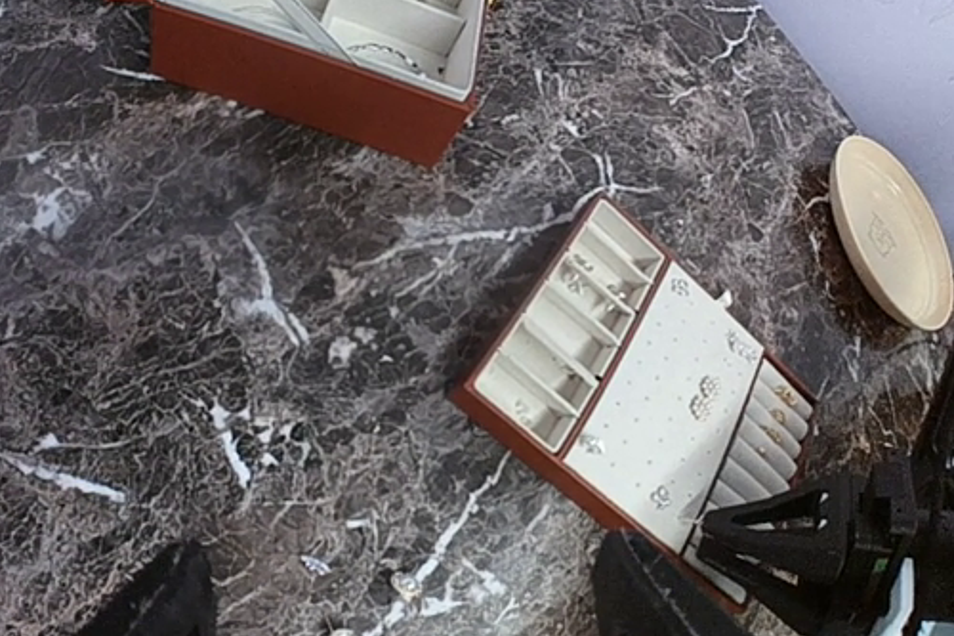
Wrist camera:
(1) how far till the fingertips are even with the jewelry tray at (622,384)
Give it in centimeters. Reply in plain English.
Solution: The jewelry tray at (622,384): 19.9 centimeters.
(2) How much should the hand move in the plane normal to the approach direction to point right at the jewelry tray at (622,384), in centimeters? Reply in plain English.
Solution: Aligning the claw with the jewelry tray at (622,384) in the end effector's frame takes 11.7 centimeters right and 12.0 centimeters down.
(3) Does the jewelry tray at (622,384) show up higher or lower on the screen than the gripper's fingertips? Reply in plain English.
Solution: The jewelry tray at (622,384) is higher in the frame.
